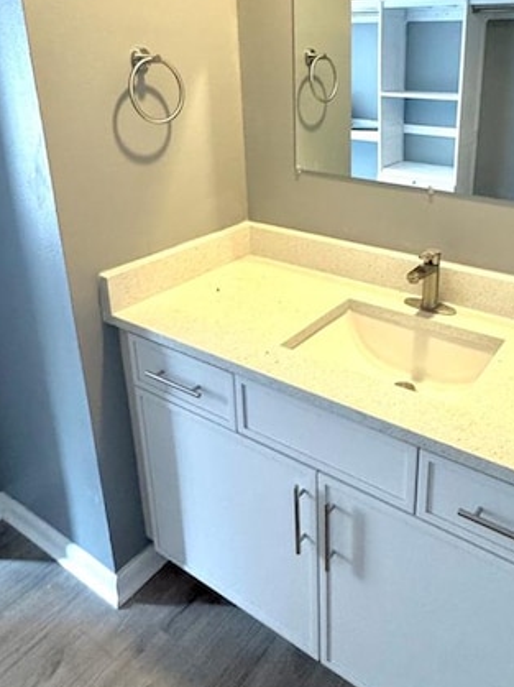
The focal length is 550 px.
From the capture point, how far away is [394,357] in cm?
147

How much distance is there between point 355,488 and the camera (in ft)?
3.93

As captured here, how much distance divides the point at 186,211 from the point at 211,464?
2.26ft

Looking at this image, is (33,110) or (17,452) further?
(17,452)

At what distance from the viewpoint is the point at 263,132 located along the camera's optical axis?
1606 mm

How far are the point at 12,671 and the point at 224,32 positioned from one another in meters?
1.81

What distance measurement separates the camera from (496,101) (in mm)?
1147

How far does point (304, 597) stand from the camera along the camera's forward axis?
1.45 meters

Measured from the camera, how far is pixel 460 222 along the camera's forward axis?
4.38 ft

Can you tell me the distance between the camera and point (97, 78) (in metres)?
1.27

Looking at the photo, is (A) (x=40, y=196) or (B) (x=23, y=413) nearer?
(A) (x=40, y=196)

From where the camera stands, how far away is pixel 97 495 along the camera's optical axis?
1.73m

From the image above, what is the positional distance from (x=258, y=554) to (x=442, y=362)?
2.15 feet

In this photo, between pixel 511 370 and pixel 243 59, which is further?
pixel 243 59

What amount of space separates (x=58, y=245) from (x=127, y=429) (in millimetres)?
566

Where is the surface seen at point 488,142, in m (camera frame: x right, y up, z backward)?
(0.56, 0.49, -1.20)

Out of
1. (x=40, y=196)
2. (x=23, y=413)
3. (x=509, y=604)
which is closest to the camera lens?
(x=509, y=604)

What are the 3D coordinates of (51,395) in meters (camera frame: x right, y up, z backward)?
(-0.55, -0.11, -1.69)

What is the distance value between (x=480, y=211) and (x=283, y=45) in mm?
733

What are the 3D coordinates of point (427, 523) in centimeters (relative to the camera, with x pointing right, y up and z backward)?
(34, -33, -111)

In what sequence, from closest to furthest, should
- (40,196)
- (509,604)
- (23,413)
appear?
(509,604) → (40,196) → (23,413)

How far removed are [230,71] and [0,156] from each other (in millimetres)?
656

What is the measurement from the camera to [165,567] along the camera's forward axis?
6.38 ft
